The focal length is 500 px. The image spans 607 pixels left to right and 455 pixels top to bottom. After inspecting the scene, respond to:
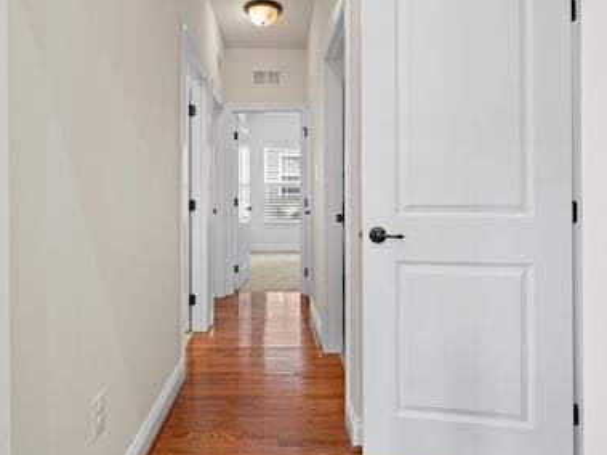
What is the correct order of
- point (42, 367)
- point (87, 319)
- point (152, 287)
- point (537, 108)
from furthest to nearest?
point (152, 287), point (537, 108), point (87, 319), point (42, 367)

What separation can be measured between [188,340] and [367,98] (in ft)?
8.17

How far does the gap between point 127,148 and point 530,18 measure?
158 cm

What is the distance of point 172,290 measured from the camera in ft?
8.76

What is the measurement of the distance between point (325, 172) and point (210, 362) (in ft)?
4.93

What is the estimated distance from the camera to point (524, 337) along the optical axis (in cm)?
194

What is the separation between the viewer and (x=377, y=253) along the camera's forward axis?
200 centimetres

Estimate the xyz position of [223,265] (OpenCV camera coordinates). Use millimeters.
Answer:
(-856, 389, 5250)

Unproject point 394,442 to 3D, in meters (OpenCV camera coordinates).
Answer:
(0.35, 0.84, 2.03)

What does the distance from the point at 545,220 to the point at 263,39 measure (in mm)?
3834

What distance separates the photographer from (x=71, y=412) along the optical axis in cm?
135

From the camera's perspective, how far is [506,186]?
6.26 ft

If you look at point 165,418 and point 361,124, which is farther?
point 165,418

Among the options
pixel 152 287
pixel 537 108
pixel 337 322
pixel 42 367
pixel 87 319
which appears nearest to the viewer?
pixel 42 367

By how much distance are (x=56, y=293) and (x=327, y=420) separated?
1.61 meters

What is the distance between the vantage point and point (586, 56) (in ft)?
2.71

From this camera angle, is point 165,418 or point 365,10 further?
point 165,418

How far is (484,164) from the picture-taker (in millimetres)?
1914

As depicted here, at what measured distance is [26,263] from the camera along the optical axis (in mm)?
1099

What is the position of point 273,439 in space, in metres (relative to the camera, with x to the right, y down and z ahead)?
(-0.14, 0.94, 2.26)

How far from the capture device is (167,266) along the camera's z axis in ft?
8.39

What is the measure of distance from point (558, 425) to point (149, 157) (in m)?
1.95

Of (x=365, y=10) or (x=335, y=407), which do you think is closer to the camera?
(x=365, y=10)
